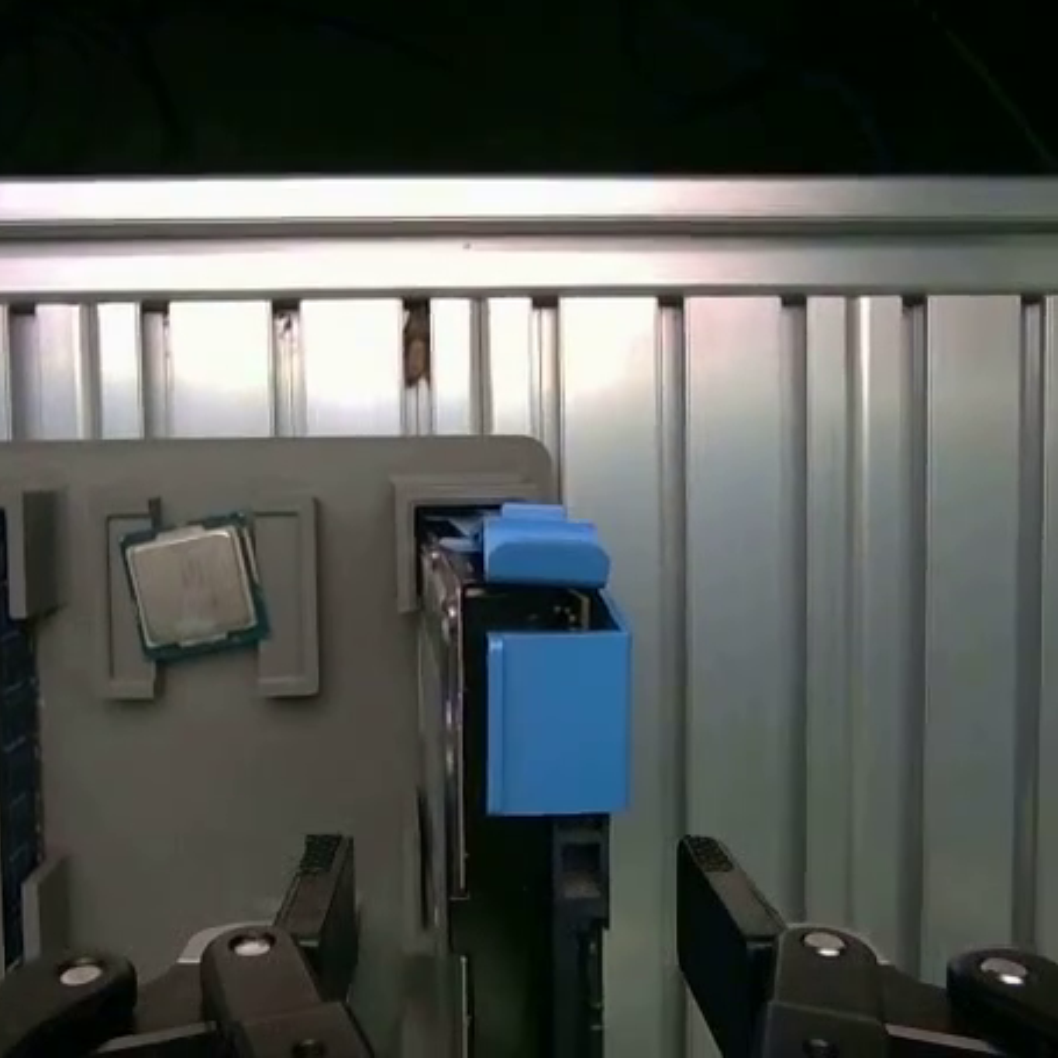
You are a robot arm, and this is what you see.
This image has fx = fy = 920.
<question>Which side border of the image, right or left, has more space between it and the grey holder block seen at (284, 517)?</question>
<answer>Right</answer>
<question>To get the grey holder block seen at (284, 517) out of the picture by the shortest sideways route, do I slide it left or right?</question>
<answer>Left</answer>
